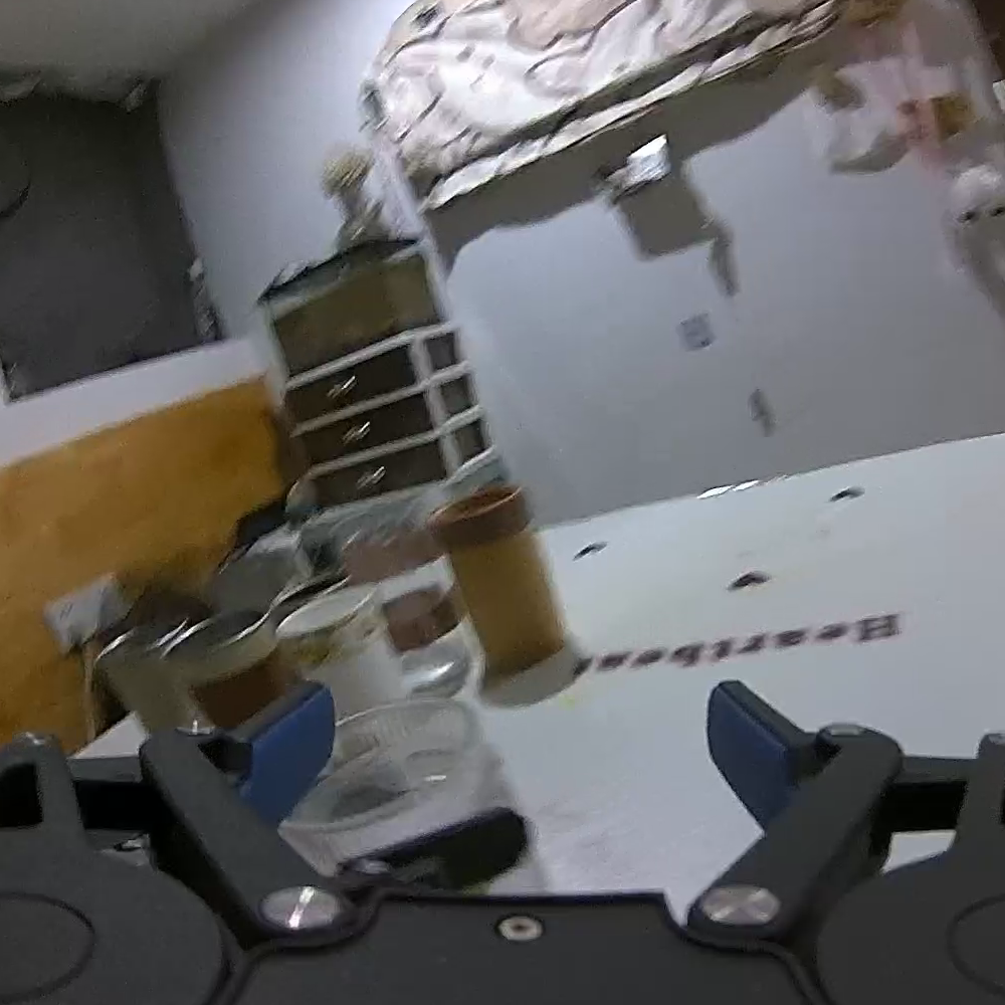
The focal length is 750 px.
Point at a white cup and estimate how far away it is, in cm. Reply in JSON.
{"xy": [335, 642], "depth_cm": 43.8}
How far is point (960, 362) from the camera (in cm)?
115.3
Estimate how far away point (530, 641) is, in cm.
54.1
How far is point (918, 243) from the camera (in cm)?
111.8
